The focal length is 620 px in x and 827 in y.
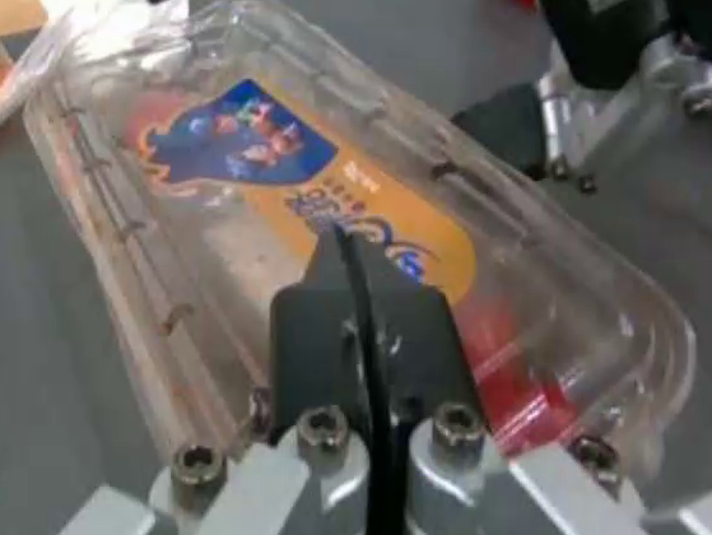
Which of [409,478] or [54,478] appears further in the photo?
[54,478]

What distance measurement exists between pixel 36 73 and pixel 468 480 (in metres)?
0.24

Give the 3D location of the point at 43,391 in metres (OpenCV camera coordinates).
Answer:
(-0.092, 0.027, 0.173)

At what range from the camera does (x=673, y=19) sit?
0.488 ft

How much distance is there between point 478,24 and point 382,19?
0.184ft

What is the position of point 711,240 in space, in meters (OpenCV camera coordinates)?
(0.131, -0.008, 0.243)

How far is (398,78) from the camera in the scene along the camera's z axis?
1.059ft

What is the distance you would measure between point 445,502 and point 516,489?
12mm

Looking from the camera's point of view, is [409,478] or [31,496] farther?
[31,496]

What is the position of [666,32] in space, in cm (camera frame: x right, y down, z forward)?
(7.1, -4.1, 15.1)

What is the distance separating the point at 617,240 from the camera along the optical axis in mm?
239

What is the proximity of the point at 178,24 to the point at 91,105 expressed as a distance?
56mm

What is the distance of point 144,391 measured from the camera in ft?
0.57

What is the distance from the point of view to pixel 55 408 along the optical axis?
0.557 ft

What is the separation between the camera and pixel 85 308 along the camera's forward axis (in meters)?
0.20

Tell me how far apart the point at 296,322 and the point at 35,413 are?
98 mm

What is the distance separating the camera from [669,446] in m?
0.18

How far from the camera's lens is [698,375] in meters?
0.20

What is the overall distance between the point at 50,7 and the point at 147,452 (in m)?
0.20

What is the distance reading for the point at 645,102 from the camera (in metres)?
0.16
